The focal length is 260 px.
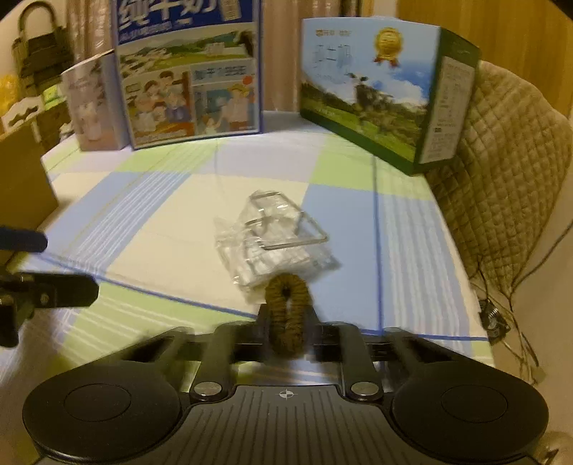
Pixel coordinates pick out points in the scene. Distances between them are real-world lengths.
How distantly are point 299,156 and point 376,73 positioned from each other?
0.16 metres

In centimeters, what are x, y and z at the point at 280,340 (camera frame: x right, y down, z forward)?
(-0.3, 4.5, 12.4)

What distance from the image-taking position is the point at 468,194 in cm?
45.7

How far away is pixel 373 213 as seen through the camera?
0.26 meters

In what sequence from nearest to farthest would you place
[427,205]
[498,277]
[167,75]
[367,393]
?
[367,393], [427,205], [167,75], [498,277]

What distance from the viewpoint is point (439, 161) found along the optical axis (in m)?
0.33

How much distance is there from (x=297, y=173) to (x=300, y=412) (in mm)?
289

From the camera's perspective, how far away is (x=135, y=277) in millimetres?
193

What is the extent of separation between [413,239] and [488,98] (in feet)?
1.32

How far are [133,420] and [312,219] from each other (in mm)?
223

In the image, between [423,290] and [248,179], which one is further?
[248,179]

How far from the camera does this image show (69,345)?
0.14 metres

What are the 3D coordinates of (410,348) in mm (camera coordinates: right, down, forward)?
(40, 32, 75)

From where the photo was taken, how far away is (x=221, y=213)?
0.25 m

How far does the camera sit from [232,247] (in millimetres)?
218

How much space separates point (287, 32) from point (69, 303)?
54.6cm

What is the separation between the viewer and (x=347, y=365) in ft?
0.22

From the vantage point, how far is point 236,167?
0.32 metres

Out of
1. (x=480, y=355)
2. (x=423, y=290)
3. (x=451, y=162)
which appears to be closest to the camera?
(x=480, y=355)

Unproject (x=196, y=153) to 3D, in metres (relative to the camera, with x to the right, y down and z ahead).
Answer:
(-0.132, -0.138, 0.358)

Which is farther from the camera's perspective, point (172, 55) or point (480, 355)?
point (172, 55)

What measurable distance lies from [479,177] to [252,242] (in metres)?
0.50

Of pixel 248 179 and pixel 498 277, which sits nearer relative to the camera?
pixel 248 179
